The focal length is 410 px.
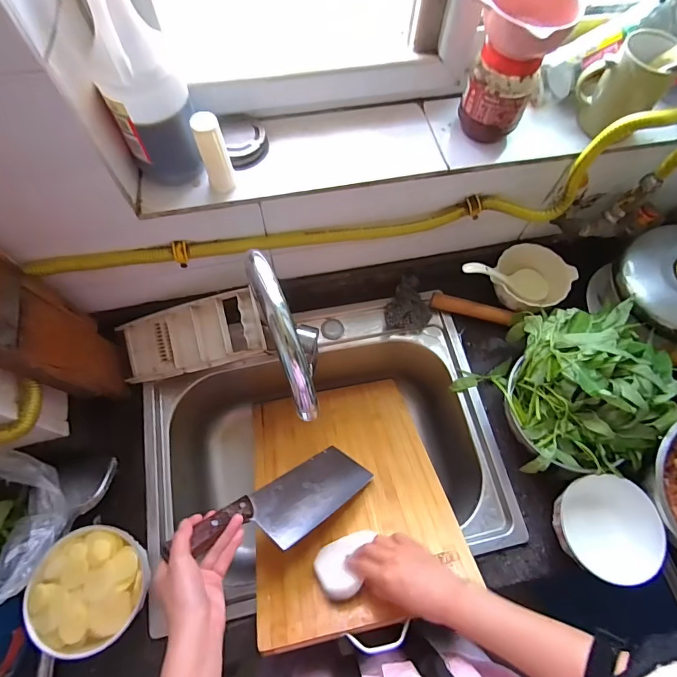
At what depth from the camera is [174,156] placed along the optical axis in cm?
48.1

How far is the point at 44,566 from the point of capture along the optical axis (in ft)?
1.61

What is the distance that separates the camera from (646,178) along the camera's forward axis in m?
0.62

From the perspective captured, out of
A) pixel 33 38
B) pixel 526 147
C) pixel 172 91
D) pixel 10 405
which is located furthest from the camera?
pixel 526 147

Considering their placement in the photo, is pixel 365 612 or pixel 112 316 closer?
pixel 365 612

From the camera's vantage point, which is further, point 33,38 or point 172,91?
point 172,91

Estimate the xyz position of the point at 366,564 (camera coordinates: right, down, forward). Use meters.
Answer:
(0.036, 0.283, 0.499)

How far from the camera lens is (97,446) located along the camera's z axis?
0.64 m

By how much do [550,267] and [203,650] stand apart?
0.74 metres

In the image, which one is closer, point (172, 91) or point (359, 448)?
point (172, 91)

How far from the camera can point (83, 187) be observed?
1.755 ft

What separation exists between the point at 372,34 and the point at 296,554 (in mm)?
729

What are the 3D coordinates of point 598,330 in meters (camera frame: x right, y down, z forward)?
(0.370, -0.011, 0.568)

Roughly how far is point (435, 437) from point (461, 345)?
0.676ft

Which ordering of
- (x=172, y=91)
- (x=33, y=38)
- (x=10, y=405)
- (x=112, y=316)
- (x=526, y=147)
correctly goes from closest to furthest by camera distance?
(x=33, y=38)
(x=172, y=91)
(x=10, y=405)
(x=526, y=147)
(x=112, y=316)

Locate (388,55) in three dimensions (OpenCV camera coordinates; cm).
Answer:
(6.7, -37.8, 55.1)

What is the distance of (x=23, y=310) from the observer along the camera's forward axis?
18.94 inches

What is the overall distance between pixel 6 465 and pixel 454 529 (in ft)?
2.00

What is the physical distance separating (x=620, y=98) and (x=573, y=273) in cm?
27.0

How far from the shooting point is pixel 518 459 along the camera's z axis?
25.15 inches

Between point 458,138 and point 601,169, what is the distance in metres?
0.26

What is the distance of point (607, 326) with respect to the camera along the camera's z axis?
57.1cm

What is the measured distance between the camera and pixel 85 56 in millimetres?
407
